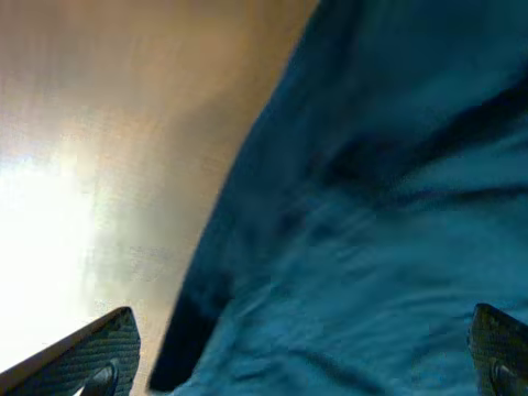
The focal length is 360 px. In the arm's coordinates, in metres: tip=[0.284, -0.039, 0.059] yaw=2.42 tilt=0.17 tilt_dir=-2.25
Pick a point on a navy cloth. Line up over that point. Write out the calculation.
Navy cloth: at (441, 187)
Spot straight below the gripper: (306, 228)
Error right in the image ≈ 0.059 m
Error up in the image ≈ 0.021 m
Image right, in the arm's axes = (cos(yaw), sin(yaw)) = (cos(2.42), sin(2.42)) = (-0.751, 0.661)
Image up, in the arm's axes = (-sin(yaw), cos(yaw)) = (-0.661, -0.751)
Move = error right * image right + error up * image up = 0.059 * (-0.751, 0.661) + 0.021 * (-0.661, -0.751) = (-0.058, 0.023) m
Target = tip + move = (0.284, -0.039) + (-0.058, 0.023) = (0.226, -0.016) m
Distance to move = sqrt((-0.058)^2 + 0.023^2) = 0.062 m
Lined up before the move (within 0.02 m)? 0.062 >= 0.02, so no
